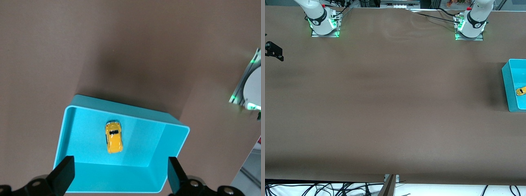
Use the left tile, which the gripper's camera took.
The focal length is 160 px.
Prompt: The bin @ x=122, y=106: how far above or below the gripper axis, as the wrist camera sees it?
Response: up by 2.0 cm

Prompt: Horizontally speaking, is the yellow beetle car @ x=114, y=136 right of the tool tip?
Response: nope

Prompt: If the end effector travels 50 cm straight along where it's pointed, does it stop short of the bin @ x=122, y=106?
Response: nope

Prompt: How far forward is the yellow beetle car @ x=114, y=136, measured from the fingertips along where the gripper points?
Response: roughly 29.0 cm

